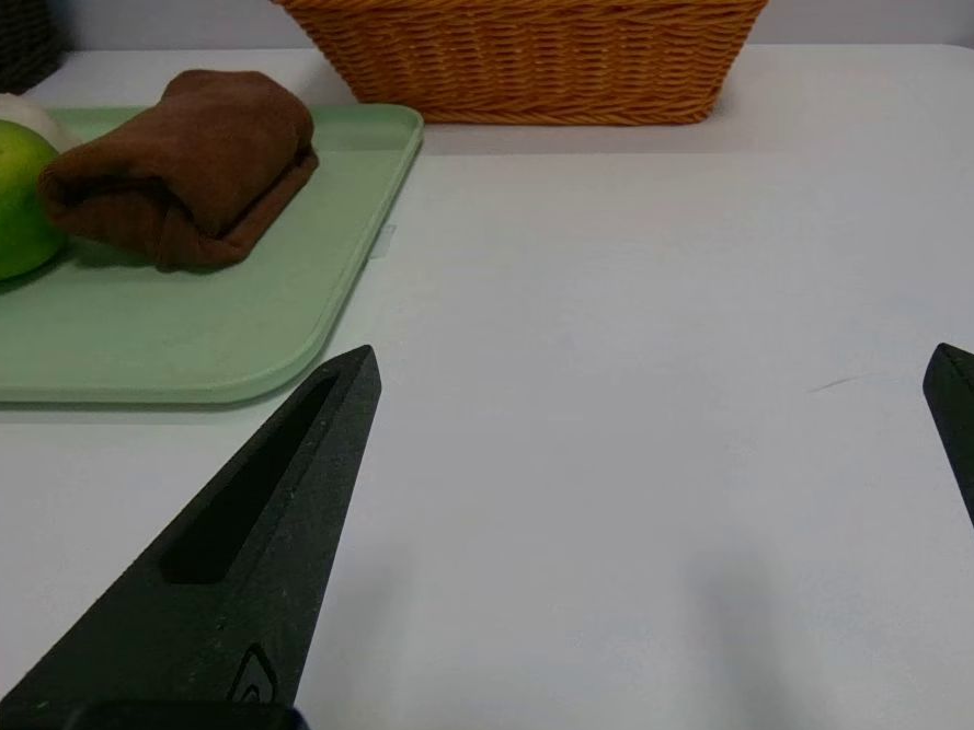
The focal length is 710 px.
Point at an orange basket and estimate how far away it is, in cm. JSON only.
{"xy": [529, 61], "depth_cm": 41.2}
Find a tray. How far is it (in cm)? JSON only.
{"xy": [210, 350], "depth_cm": 28.2}
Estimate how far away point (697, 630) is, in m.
0.19
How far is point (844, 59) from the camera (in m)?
0.54
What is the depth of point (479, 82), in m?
0.43
